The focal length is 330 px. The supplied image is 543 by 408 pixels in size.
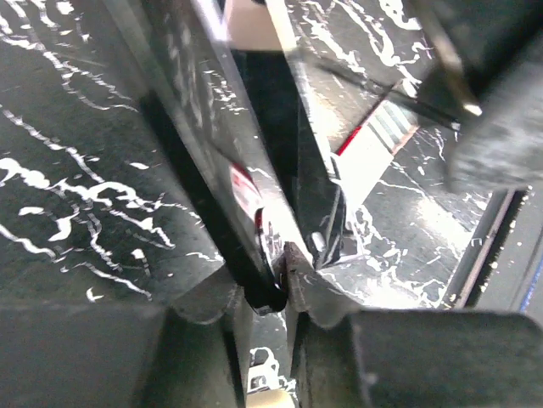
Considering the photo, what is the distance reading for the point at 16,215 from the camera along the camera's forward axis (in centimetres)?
19.9

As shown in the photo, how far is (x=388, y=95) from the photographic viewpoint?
289 mm

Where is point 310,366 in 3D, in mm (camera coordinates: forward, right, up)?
(65, 7, -32)

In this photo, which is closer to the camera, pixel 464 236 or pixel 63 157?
pixel 63 157

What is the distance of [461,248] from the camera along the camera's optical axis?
32.7cm

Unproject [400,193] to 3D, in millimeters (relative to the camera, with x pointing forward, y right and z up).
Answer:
(300, 116, 12)

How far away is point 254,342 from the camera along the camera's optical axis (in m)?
0.252

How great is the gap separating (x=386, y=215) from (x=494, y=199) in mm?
143

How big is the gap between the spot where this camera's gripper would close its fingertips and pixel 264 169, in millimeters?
116

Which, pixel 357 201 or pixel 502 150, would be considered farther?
pixel 357 201

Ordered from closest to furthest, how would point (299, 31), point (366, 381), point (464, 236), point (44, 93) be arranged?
point (366, 381) < point (44, 93) < point (299, 31) < point (464, 236)

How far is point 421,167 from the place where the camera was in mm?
308

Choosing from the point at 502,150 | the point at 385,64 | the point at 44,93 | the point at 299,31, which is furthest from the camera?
the point at 385,64

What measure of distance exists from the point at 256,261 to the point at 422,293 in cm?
26.8

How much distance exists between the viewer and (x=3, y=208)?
196 mm

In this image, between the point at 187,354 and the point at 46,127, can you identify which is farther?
the point at 46,127

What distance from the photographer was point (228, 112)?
0.244 meters

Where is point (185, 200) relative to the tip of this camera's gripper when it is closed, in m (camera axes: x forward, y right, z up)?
(0.085, -0.060, 0.024)

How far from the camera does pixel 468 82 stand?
6.6 centimetres

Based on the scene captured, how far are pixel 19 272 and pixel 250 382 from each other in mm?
174

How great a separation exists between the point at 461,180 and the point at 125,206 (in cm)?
20.4

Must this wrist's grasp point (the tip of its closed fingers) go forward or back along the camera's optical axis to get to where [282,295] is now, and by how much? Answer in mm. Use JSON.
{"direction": "back", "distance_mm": 43}

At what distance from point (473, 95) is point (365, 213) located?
22.5cm

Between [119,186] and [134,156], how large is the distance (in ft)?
0.073

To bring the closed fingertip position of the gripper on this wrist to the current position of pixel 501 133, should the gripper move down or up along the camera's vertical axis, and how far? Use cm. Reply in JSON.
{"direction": "up", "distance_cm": 3.3}

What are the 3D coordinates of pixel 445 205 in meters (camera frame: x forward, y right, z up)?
(0.320, 0.168, 0.002)

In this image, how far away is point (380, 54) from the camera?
29.2cm
